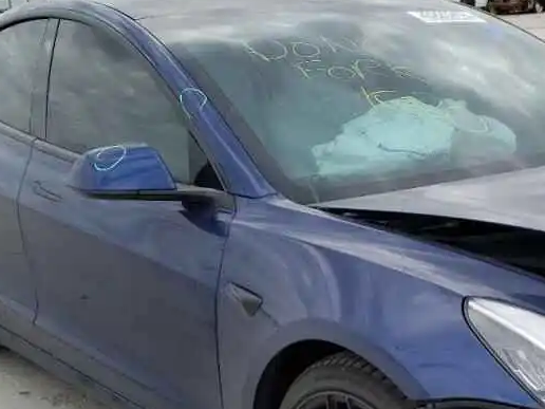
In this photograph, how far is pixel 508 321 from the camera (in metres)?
2.05

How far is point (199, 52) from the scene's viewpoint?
3.17 m

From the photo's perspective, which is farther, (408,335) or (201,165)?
(201,165)

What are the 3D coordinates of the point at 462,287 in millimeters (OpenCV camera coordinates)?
(404, 178, 2152)

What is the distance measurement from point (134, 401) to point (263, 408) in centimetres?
72

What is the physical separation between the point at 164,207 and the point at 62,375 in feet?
3.40

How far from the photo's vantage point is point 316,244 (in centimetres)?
247

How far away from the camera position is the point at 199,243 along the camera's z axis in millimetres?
2811

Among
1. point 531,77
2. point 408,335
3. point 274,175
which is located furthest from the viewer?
point 531,77

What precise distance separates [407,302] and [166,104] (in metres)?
1.21

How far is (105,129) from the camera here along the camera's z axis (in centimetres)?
342

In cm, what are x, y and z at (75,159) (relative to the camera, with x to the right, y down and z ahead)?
(-64, -15, 353)

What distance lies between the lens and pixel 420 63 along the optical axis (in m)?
3.31

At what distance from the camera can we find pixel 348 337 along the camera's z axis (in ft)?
7.42

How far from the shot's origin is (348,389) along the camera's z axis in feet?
7.50

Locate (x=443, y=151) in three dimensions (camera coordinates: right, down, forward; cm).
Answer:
(49, -15, 294)

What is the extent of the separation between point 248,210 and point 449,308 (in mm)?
758

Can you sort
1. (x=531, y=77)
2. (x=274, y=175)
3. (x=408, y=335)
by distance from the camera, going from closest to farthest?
(x=408, y=335)
(x=274, y=175)
(x=531, y=77)

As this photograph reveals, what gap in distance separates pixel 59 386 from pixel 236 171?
192 cm

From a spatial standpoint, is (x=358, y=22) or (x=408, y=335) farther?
(x=358, y=22)

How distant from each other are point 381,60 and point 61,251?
1.22 m

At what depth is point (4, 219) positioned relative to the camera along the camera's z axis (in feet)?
12.7

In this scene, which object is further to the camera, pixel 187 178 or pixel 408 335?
pixel 187 178
